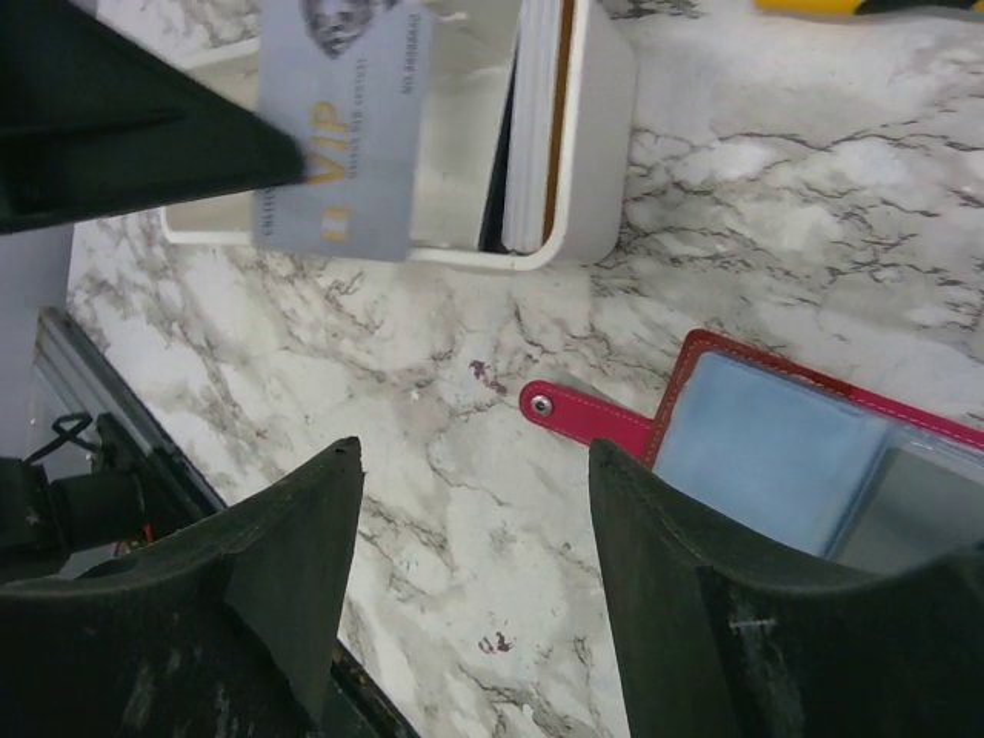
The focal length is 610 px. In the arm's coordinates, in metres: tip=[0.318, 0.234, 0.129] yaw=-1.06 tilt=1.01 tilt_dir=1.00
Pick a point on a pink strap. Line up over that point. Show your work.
Pink strap: at (578, 415)
Spot straight below the gripper: (652, 415)
Gap right in the image ≈ -0.032 m
Gap up in the image ≈ -0.002 m
Image right, in the arm's axes = (cos(yaw), sin(yaw)) = (cos(-1.06), sin(-1.06)) = (0.489, -0.872)
Image up, in the arm's axes = (-sin(yaw), cos(yaw)) = (0.872, 0.489)
Move = gap right × image right + gap up × image up = -0.032 × (0.489, -0.872) + (-0.002) × (0.872, 0.489) = (-0.017, 0.027) m
New position = tip + move = (0.318, 0.234) + (-0.017, 0.027) = (0.301, 0.261) m
Distance to move = √((-0.017)² + 0.027²) = 0.032 m
Lined up before the move (within 0.02 m)? 0.032 ≥ 0.02, so no
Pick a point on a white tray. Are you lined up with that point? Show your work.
White tray: at (600, 100)
Spot straight below the gripper: (652, 415)
Gap right in the image ≈ 0.001 m
Gap up in the image ≈ 0.108 m
Image right, in the arm's axes = (cos(yaw), sin(yaw)) = (cos(-1.06), sin(-1.06)) = (0.489, -0.872)
Image up, in the arm's axes = (-sin(yaw), cos(yaw)) = (0.872, 0.489)
Move = gap right × image right + gap up × image up = 0.001 × (0.489, -0.872) + 0.108 × (0.872, 0.489) = (0.095, 0.052) m
New position = tip + move = (0.318, 0.234) + (0.095, 0.052) = (0.413, 0.286) m
Distance to move = √(0.095² + 0.052²) = 0.108 m
Lined up (within 0.02 m)? 0.108 ≥ 0.02, so no
